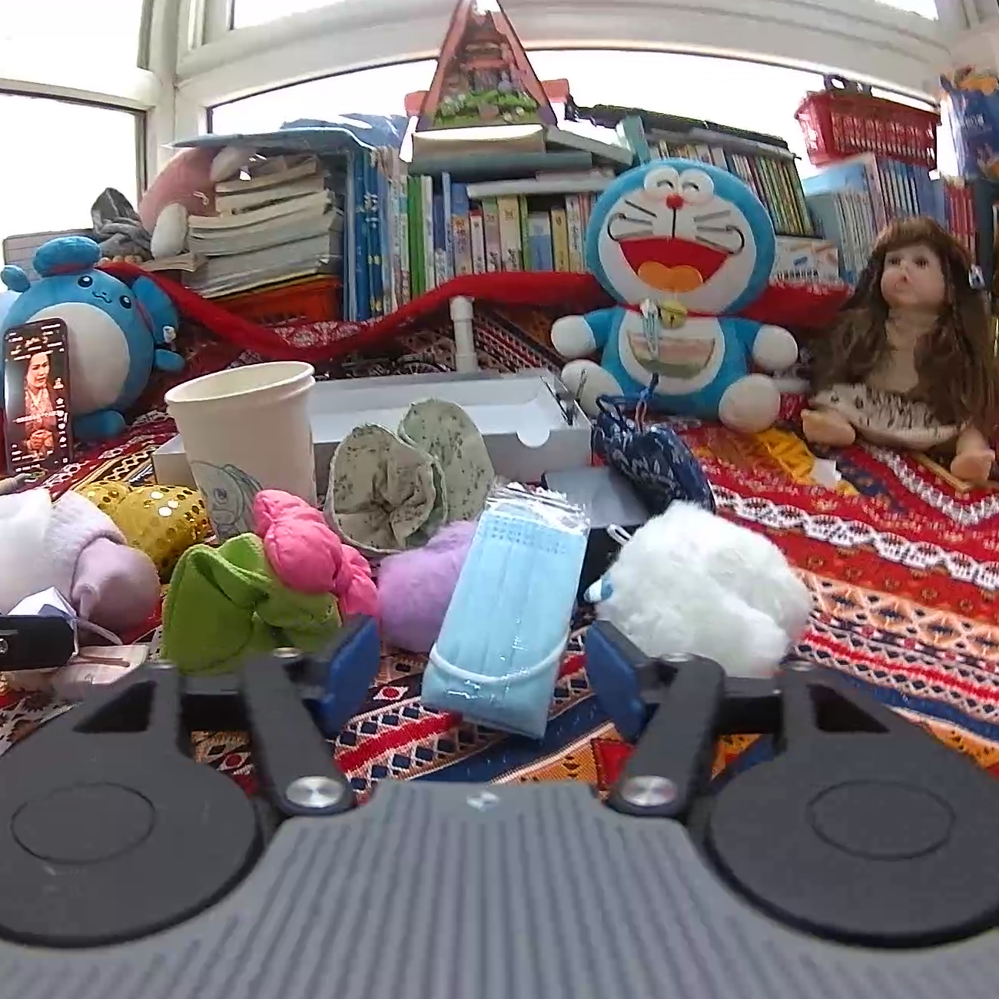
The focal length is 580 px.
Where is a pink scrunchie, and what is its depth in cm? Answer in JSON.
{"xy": [311, 554], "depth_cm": 16.8}
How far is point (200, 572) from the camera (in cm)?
16.0
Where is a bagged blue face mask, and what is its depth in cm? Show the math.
Pixel: (511, 615)
Endpoints: (453, 593), (570, 622)
Size in pixels = sqrt((570 - 453)**2 + (622 - 593)**2) = 121 px
Real size ~ 3.8 cm
Depth = focal length * real size / size in pixels = 580 * 3.8 / 121 = 18.2 cm
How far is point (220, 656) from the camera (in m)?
0.167
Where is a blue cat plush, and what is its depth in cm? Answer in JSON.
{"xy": [680, 285], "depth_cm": 44.3}
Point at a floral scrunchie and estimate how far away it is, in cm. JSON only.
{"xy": [399, 481], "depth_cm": 28.2}
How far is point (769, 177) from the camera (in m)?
0.585
